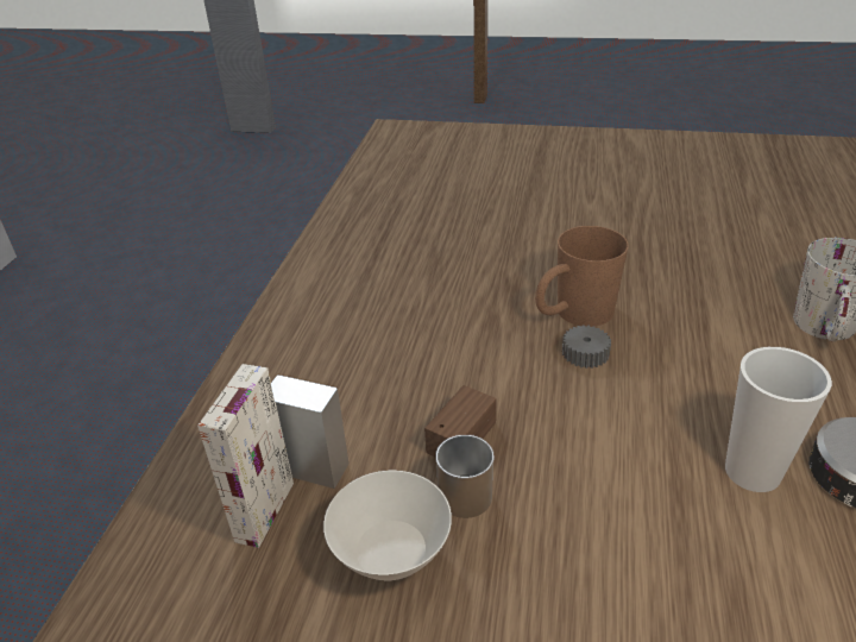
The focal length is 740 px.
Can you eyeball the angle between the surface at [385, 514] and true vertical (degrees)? 34
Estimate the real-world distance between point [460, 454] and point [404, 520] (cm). 7.4
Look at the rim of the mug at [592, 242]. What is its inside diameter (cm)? 7.2
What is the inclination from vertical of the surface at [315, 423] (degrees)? 0
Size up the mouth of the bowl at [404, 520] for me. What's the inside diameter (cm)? 9.6
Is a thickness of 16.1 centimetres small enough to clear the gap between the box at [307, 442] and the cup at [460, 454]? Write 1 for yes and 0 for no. 0
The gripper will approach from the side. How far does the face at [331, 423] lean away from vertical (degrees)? 0
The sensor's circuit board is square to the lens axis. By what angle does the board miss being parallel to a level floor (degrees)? 53
